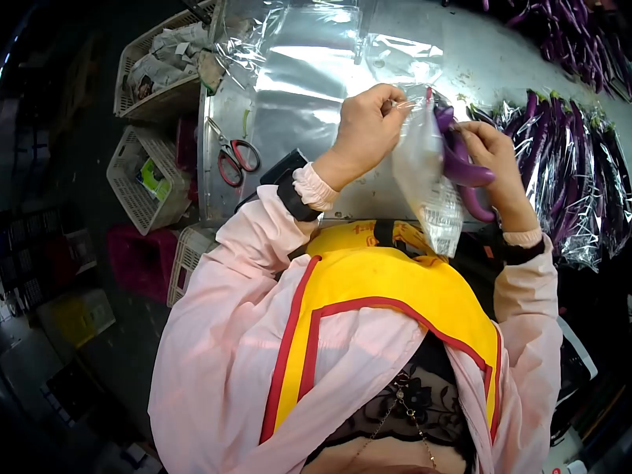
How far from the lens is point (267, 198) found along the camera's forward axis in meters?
0.28

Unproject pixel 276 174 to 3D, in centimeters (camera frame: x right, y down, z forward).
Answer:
(-5.3, -8.4, 31.7)

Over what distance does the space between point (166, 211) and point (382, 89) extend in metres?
1.49

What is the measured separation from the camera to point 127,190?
144.0 cm

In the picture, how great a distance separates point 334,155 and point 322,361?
21.2 centimetres

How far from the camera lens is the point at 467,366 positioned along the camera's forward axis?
0.15 metres

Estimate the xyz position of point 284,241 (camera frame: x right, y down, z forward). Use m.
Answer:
(-0.037, 0.006, 0.290)

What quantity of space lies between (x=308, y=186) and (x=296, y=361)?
0.600 ft

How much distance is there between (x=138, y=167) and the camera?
1.48 meters

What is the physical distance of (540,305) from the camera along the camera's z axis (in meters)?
0.21

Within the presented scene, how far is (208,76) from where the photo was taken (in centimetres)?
46.0

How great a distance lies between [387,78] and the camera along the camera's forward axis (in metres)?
0.44

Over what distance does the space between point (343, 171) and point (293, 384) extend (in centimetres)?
21.4

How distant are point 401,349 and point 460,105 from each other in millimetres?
550

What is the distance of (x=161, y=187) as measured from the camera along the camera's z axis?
1.58 m

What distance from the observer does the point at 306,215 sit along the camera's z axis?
28.5cm

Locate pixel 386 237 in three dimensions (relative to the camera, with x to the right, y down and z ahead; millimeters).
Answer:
(111, 1, 375)

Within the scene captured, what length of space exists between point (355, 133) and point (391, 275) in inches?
6.05
